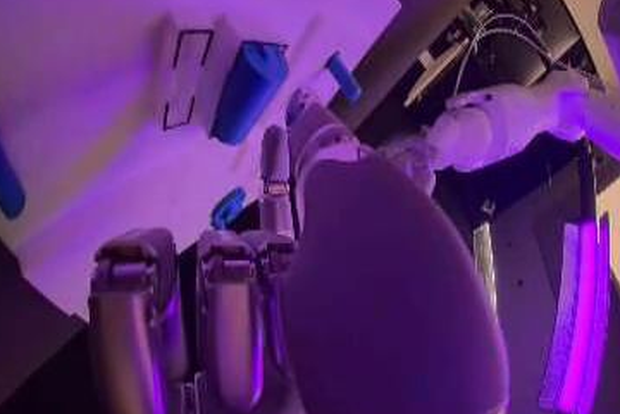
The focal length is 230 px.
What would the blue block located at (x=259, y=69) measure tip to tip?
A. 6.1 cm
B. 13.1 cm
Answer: A.
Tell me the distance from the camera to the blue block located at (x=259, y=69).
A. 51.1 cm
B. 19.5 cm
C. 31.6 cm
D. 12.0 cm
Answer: D.
